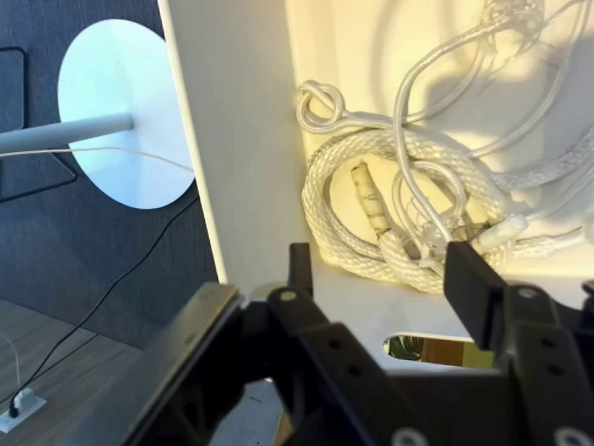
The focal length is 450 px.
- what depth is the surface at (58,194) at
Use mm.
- 1640 mm
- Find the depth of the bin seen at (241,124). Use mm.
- 316 mm
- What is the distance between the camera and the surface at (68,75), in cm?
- 141.5 cm
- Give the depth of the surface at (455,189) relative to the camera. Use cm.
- 36.4 cm
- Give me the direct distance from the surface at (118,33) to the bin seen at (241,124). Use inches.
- 46.1 in
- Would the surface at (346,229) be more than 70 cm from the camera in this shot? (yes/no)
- No
